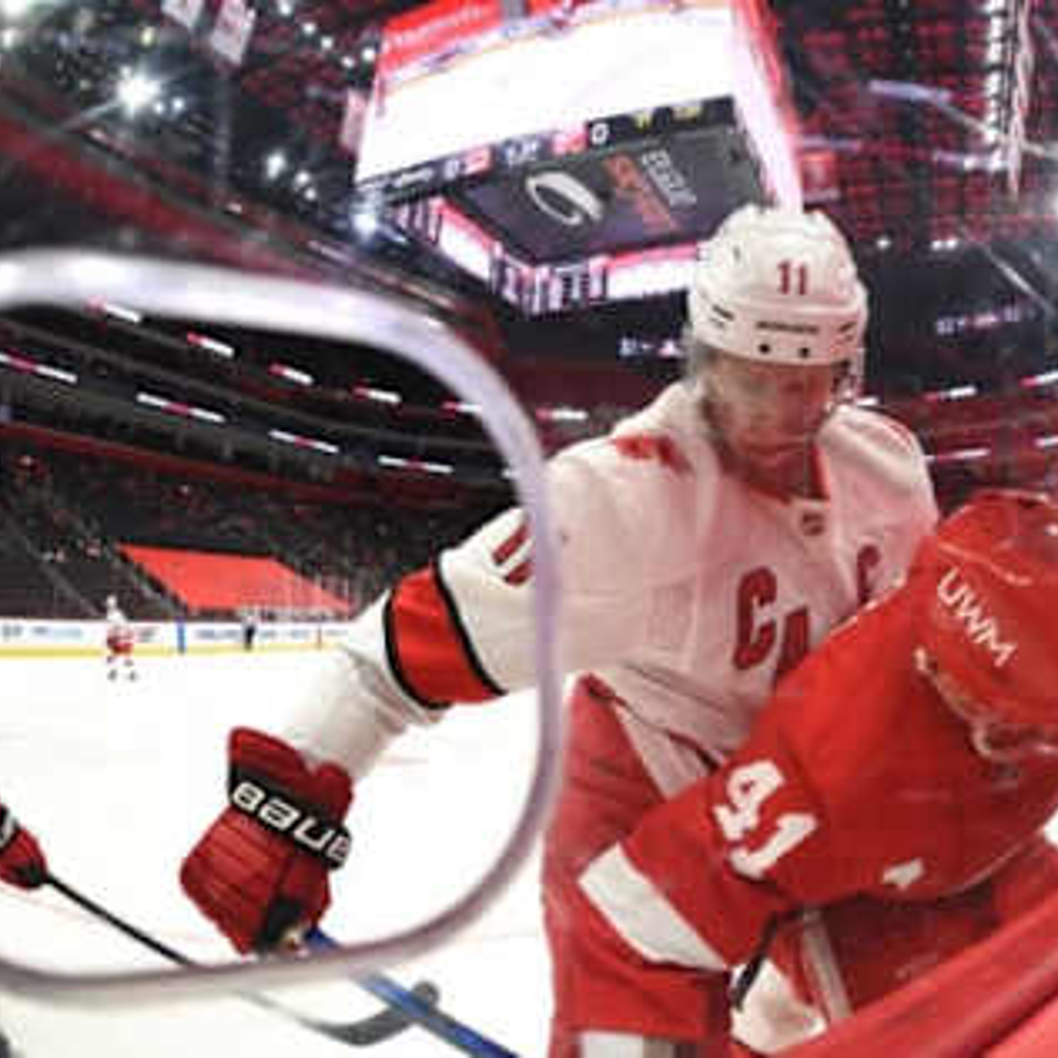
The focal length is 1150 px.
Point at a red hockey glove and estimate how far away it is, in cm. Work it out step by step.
Location: (269, 845)
Edge pixels: (239, 949), (296, 751)
Apparent span = √((296 - 239)² + (949 - 751)²) = 206 px
Real span ≈ 22.8 cm
Distance from the camera = focal length × real span / apparent span = 1150 × 22.8 / 206 = 127.3 cm
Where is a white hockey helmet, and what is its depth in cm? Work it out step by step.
Location: (778, 289)
Edge pixels: (701, 259), (865, 323)
Apparent span = √((865 - 701)² + (323 - 259)²) = 176 px
Real span ≈ 21.8 cm
Distance from the camera = focal length × real span / apparent span = 1150 × 21.8 / 176 = 142.4 cm
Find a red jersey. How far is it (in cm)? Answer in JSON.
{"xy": [858, 801], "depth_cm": 139.6}
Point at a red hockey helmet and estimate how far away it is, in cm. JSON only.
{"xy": [1032, 627], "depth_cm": 122.1}
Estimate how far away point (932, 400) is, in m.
1.76
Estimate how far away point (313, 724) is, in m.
1.42
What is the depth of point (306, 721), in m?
1.42
